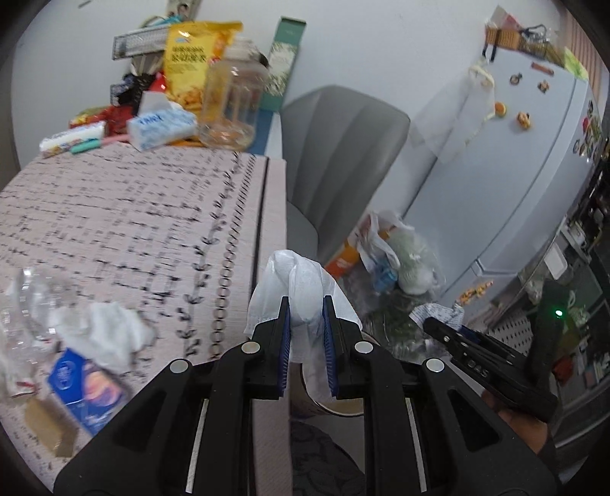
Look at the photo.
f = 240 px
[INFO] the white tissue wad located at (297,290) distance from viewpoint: 0.113 meters
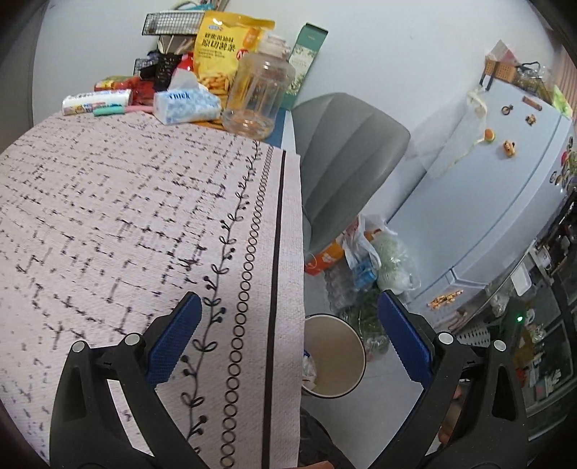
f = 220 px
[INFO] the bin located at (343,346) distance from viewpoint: 0.597 meters
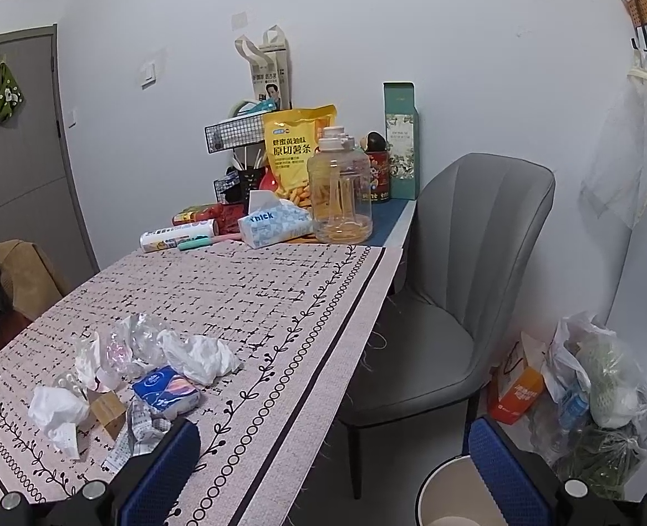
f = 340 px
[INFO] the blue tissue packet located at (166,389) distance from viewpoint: 0.299 meters
